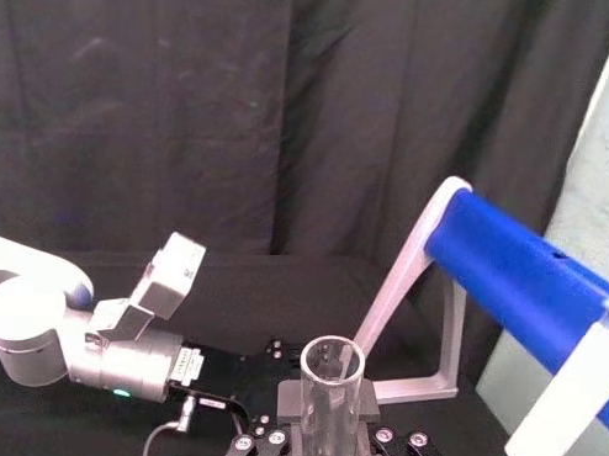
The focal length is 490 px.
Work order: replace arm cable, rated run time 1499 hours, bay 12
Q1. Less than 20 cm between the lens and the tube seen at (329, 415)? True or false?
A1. true

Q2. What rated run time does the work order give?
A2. 1499 hours

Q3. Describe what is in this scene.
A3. A clear, open-topped cylinder stands upright at the bottom centre, by the black jaws of a gripper. A silver and white robot arm reaches in from the left, and a blue cylinder on a pale frame is on the right. Dark cloth hangs behind everything.

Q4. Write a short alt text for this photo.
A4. Wrist-camera view of a workspace with a robot arm, a clear vessel and a blue cylinder against dark curtains.

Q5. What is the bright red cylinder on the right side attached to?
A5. The cylinder on the right is blue, not red, and it is attached to a pale frame.

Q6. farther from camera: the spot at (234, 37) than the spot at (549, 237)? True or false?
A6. false

